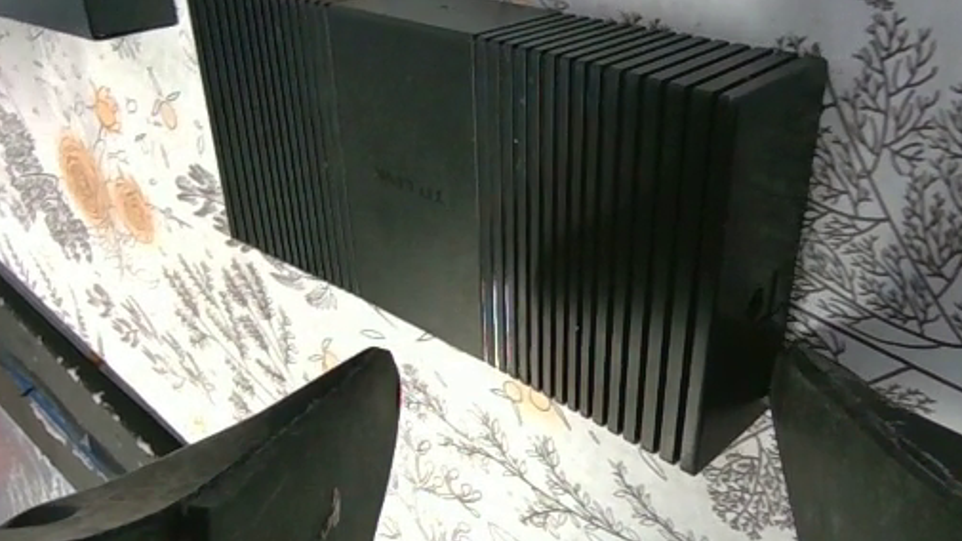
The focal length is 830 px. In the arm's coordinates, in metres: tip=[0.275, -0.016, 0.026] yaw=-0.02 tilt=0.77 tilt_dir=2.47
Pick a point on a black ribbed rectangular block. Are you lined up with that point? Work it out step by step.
Black ribbed rectangular block: at (528, 168)
Where the gripper would land if lowered straight down: (584, 365)
Error right in the image ~ -0.011 m
Error up in the image ~ 0.036 m
Image right, in the arm's axes = (cos(yaw), sin(yaw)) = (cos(-0.02), sin(-0.02)) = (1.000, -0.020)
Image up, in the arm's axes = (-sin(yaw), cos(yaw)) = (0.020, 1.000)
Move = error right * image right + error up * image up = -0.011 * (1.000, -0.020) + 0.036 * (0.020, 1.000) = (-0.010, 0.036) m
New position = tip + move = (0.275, -0.016) + (-0.010, 0.036) = (0.265, 0.020) m
Length of the move = sqrt((-0.010)**2 + 0.036**2) = 0.037 m
Lined up (within 0.02 m)? 0.037 >= 0.02, so no
